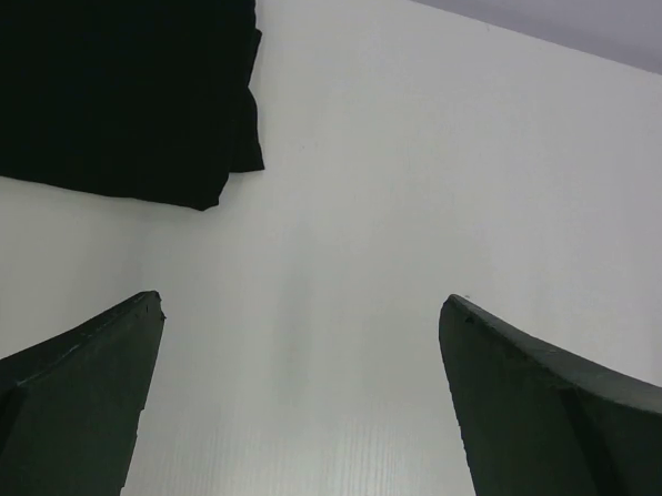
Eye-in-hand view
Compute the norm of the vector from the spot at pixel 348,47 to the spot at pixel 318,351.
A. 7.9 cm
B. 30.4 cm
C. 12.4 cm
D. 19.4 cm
B. 30.4 cm
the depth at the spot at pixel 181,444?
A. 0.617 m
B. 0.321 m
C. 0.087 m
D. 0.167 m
B. 0.321 m
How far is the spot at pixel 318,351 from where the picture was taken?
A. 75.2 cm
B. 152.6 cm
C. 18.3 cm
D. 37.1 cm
D. 37.1 cm
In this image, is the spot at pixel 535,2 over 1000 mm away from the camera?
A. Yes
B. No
B. No
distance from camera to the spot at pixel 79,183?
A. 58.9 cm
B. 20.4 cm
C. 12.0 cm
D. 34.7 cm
D. 34.7 cm
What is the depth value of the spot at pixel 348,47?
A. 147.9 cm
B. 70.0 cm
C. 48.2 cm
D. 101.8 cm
C. 48.2 cm
